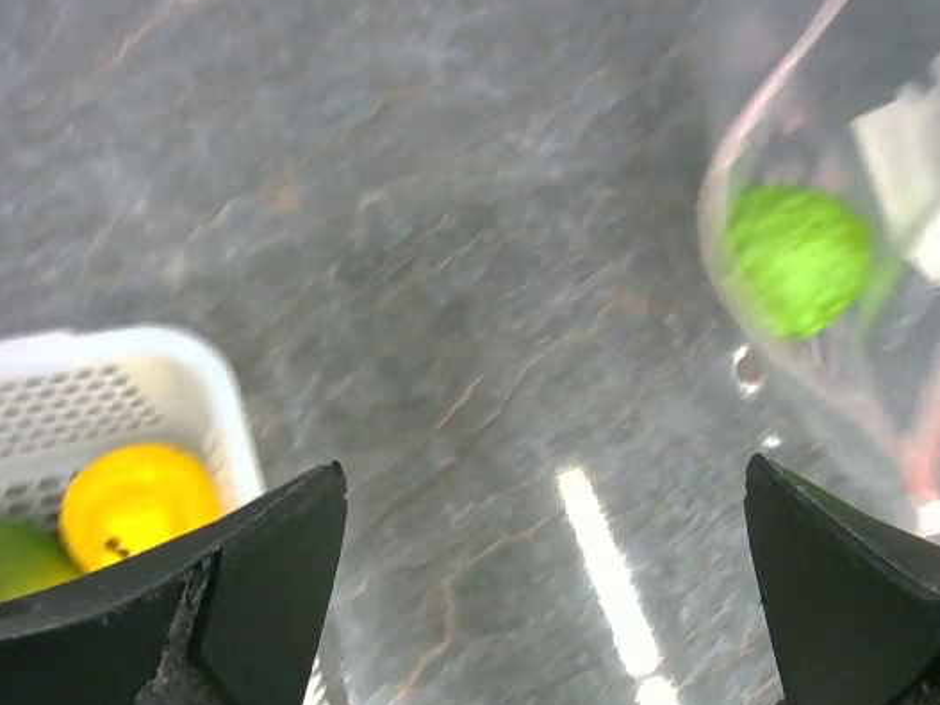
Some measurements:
How far is the basket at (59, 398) from my fingertips? (in centimeters) Write numbers in words. Answer: thirty centimetres
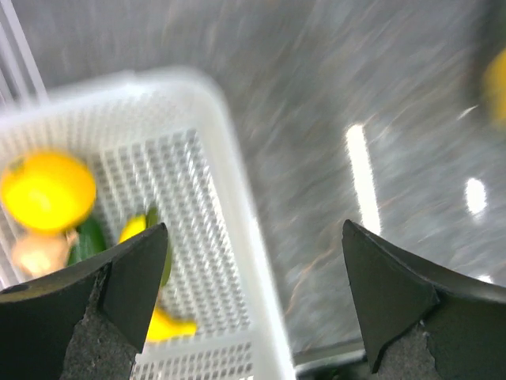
How far is the white perforated basket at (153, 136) from my fingertips? (in centimeters) Write numbers in words. Answer: twenty-two centimetres
